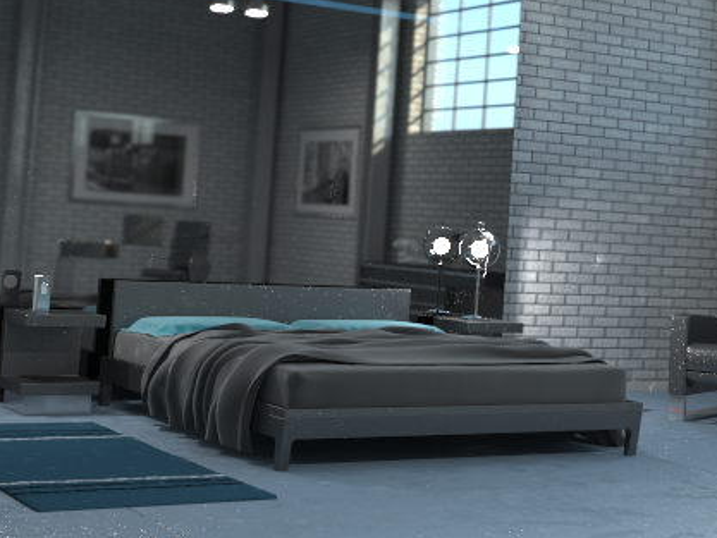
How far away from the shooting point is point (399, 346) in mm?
7468

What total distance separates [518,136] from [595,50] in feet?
2.88

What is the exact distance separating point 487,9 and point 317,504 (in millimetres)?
4674

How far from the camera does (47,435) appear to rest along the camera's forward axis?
7.19m

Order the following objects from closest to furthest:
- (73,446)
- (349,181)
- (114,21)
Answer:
(73,446) → (114,21) → (349,181)

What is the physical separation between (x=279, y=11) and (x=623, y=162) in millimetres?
2825

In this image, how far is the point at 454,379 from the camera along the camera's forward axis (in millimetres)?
6953

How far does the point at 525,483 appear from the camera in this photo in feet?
21.3

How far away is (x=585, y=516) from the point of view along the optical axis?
5794 mm

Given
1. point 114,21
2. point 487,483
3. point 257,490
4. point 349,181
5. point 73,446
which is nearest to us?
point 257,490

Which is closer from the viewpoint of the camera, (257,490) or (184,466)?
(257,490)

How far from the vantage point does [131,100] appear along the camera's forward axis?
28.1 ft

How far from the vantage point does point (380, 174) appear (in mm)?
9348

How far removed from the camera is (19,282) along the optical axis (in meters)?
8.36

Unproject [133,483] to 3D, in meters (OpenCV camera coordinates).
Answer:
(-0.84, 0.80, 6.03)

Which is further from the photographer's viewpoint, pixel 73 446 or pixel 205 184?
pixel 205 184

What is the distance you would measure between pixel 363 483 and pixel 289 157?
3157 millimetres

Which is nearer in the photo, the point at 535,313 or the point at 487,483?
the point at 487,483

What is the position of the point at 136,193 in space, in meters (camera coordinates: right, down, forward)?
(-1.22, -0.43, 8.63)

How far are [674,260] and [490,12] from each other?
92.3 inches

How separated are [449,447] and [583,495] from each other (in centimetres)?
129

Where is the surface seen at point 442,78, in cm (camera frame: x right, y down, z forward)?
(52, -119, 952)

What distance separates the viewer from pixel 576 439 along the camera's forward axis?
795cm
